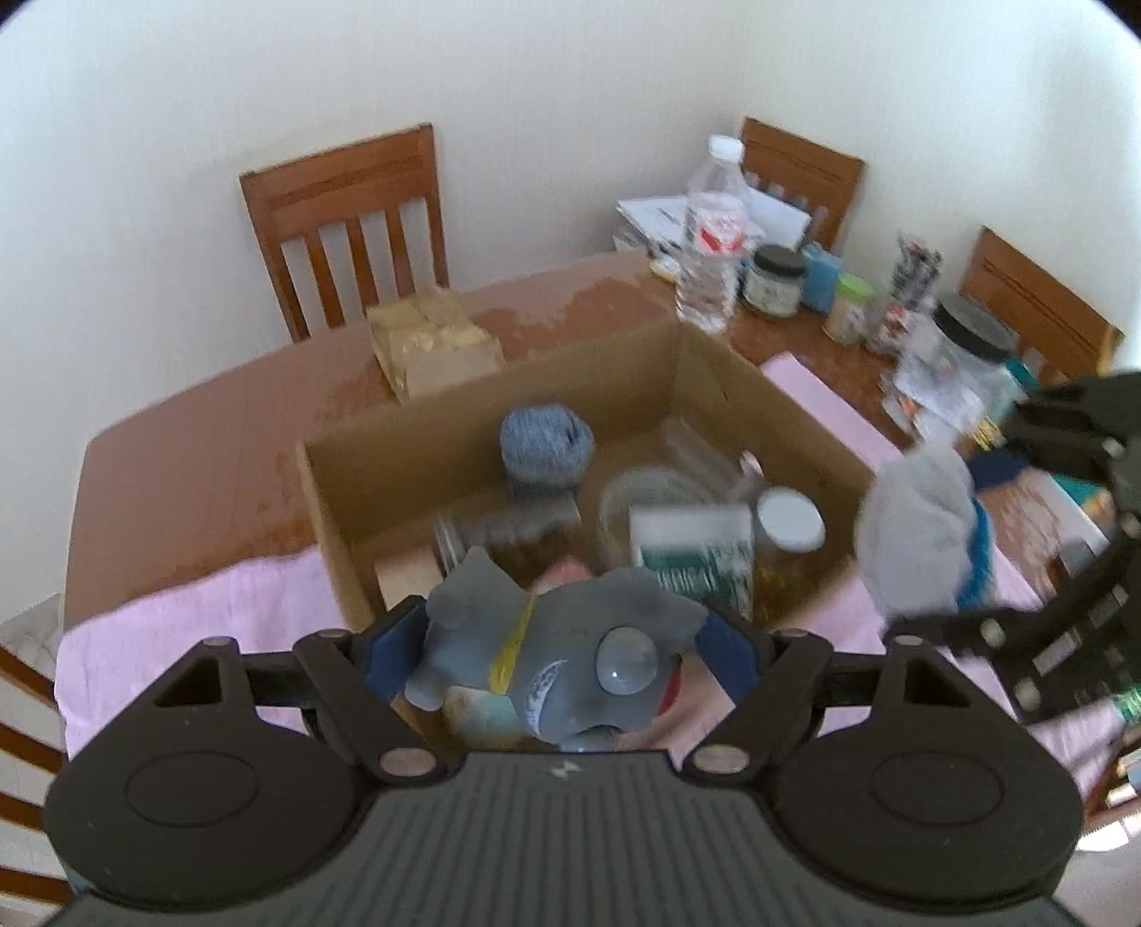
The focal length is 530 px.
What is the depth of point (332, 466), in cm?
29.7
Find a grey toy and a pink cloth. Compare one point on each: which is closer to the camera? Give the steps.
Grey toy: pixel (584, 658), depth: about 11.6 cm
Pink cloth: pixel (267, 603), depth: about 31.7 cm
Compare the depths: 11.6 < 31.7
Closer to the camera: grey toy
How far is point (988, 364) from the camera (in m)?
0.353
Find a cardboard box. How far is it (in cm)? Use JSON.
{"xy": [378, 474], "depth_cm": 32.2}
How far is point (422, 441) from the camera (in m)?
0.324
